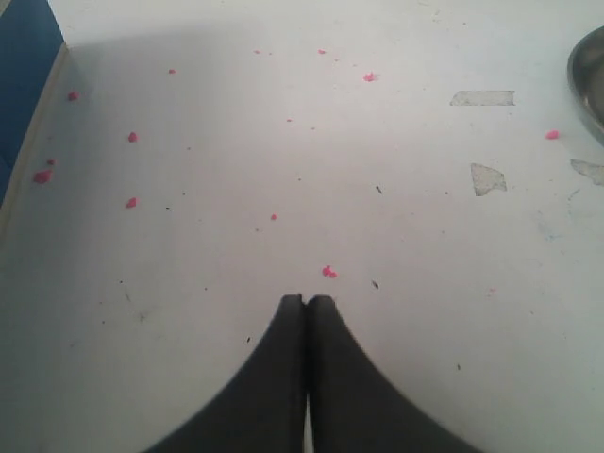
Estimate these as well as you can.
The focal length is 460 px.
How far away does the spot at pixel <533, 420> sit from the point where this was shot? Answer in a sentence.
The camera is separated from the spot at pixel <533, 420> by 21.0 centimeters.
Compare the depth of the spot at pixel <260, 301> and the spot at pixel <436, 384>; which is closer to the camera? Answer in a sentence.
Of the spot at pixel <260, 301> and the spot at pixel <436, 384>, the shallower in depth is the spot at pixel <436, 384>.
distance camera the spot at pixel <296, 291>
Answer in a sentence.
The spot at pixel <296, 291> sits 26.4 centimeters from the camera.
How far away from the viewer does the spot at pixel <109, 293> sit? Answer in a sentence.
Seen from the camera, the spot at pixel <109, 293> lies at a depth of 27.0 centimeters.
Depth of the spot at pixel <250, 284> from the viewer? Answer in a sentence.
The distance from the camera to the spot at pixel <250, 284> is 26.9 centimeters.
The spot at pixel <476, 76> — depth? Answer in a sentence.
The camera is separated from the spot at pixel <476, 76> by 40.4 centimeters.
